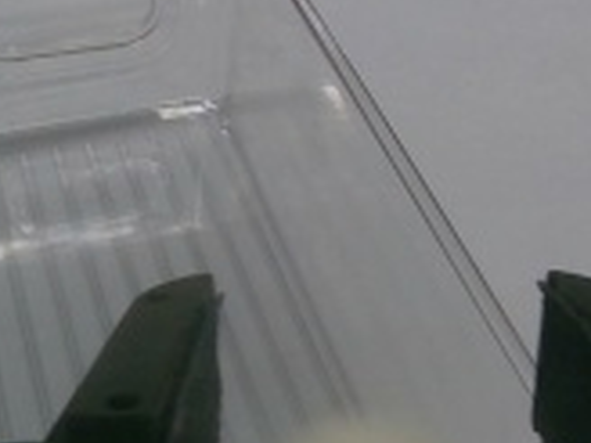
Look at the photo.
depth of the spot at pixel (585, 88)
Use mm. 303
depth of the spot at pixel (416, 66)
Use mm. 300
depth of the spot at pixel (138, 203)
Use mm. 242
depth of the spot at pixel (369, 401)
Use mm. 206
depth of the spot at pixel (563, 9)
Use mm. 335
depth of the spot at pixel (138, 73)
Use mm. 257
